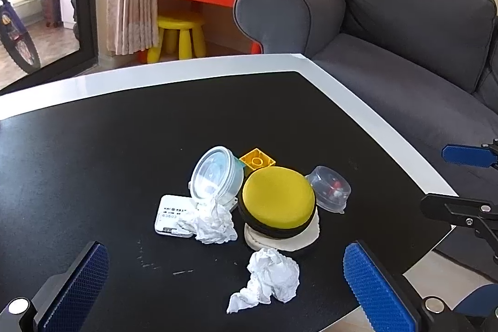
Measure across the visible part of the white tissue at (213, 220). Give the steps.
Physical size: about 4.4 cm
Edges: (185, 229), (231, 216)
Apparent size = sqrt((231 - 185)^2 + (229 - 216)^2) = 48 px
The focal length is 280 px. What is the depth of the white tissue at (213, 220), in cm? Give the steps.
Depth = focal length * physical size / apparent size = 280 * 4.4 / 48 = 25.7 cm
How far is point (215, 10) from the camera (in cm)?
152.2
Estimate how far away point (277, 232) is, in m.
0.25
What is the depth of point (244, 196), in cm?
26.7
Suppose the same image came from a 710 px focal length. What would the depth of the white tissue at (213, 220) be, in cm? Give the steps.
Depth = focal length * physical size / apparent size = 710 * 4.4 / 48 = 65.1 cm
